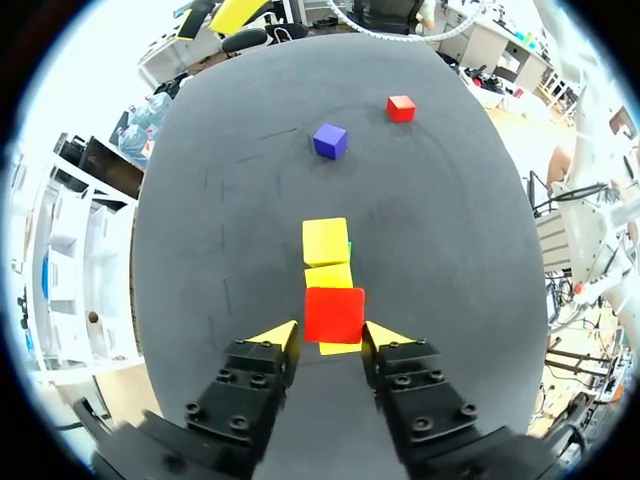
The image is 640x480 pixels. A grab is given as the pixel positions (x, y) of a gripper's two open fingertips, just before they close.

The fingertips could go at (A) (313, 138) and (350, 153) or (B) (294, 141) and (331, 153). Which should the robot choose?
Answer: A

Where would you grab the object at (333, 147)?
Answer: [[306, 138], [358, 156]]

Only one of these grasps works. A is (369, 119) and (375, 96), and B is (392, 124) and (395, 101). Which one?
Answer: B

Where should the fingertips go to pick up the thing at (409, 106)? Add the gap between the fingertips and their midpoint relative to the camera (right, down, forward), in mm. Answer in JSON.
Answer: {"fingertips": [[385, 103], [415, 122]], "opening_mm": 56, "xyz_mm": [105, -196, 256]}

